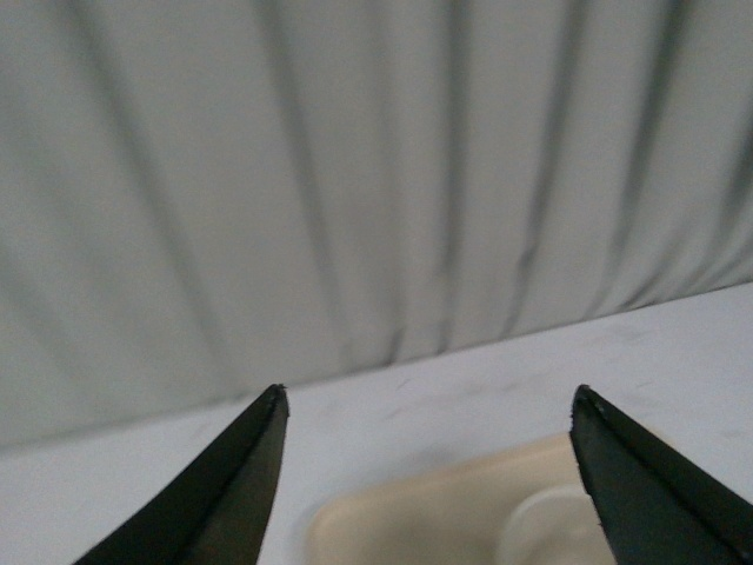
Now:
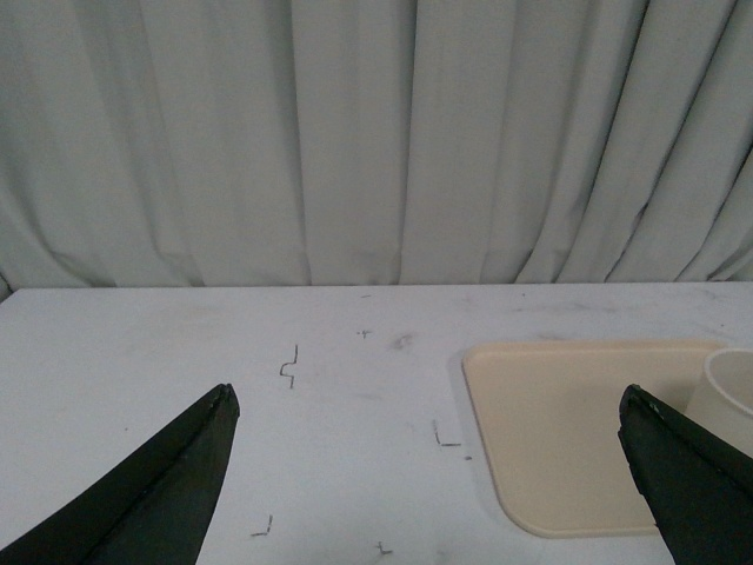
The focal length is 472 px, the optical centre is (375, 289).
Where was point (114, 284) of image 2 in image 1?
out of view
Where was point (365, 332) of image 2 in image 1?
hidden
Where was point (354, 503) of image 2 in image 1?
out of view
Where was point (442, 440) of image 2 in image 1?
out of view
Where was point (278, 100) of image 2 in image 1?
out of view
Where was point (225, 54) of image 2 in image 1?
out of view
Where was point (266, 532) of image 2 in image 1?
out of view
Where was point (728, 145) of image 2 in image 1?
[607, 170]
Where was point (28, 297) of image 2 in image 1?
out of view
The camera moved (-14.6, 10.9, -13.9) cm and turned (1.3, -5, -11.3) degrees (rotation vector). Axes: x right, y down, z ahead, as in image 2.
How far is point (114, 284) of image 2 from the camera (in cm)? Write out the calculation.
In image 1: out of view, so can't triangulate
Estimated depth ≈ 63.1 cm
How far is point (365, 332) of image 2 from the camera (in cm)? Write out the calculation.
In image 1: hidden, so can't triangulate
Estimated depth ≈ 54.6 cm
